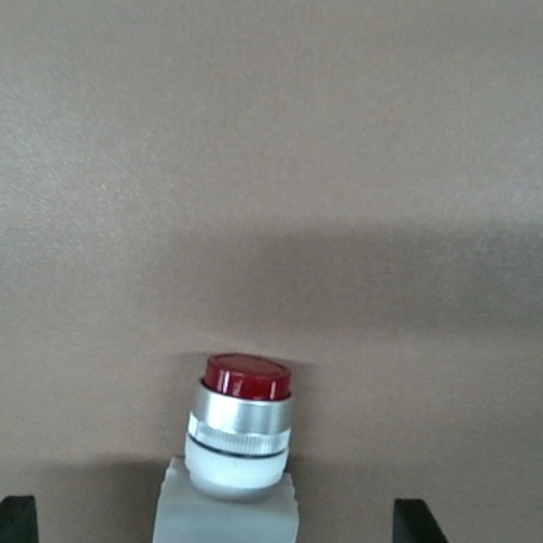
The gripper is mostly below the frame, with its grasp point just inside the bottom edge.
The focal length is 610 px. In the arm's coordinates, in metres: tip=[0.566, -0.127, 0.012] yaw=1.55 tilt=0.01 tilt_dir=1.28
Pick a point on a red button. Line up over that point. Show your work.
Red button: pixel (228, 523)
Where the gripper would land: (215, 533)
Error right in the picture ≈ 0.005 m
Error up in the picture ≈ 0.007 m
Picture right, in the arm's axes = (cos(yaw), sin(yaw)) = (cos(1.55), sin(1.55)) = (0.021, 1.000)
Picture up, in the arm's axes = (-sin(yaw), cos(yaw)) = (-1.000, 0.021)
Move = error right × picture right + error up × picture up = 0.005 × (0.021, 1.000) + 0.007 × (-1.000, 0.021) = (-0.007, 0.005) m
New position = tip + move = (0.566, -0.127) + (-0.007, 0.005) = (0.559, -0.122) m
Length of the move = √((-0.007)² + 0.005²) = 0.009 m
Lined up before moving (within 0.02 m)? 0.009 < 0.02, so yes
